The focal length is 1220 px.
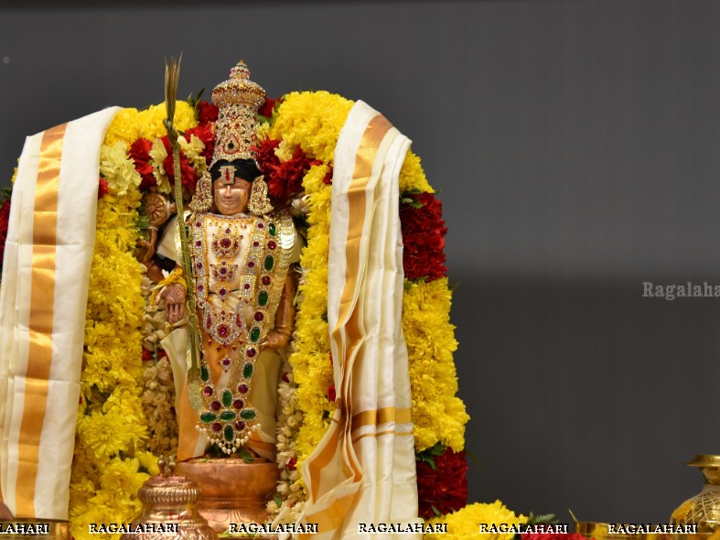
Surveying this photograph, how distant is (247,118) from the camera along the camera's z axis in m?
4.32

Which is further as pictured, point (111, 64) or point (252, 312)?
point (111, 64)

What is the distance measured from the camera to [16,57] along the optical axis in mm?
5346

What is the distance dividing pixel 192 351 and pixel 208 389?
262mm

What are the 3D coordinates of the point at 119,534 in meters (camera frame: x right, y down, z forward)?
(-0.78, 0.86, 3.98)

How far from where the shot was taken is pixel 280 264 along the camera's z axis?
164 inches

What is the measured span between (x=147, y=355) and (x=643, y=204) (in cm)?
217

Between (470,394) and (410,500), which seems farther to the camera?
(470,394)

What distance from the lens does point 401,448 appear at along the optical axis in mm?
3853

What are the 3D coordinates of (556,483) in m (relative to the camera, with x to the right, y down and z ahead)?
(0.81, 0.88, 5.06)

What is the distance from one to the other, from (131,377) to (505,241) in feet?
5.91

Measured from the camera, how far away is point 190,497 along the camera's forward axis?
341cm

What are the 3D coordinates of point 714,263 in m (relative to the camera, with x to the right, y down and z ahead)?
(1.44, -0.03, 5.02)

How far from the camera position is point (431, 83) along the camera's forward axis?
17.3 feet

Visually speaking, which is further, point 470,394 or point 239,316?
point 470,394

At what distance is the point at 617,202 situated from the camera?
5.12 meters

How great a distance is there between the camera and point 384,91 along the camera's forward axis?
208 inches

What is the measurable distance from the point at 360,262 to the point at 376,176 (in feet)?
0.98

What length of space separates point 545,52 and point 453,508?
2159 mm

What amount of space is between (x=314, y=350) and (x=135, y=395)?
650 millimetres

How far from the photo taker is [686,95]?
511 centimetres
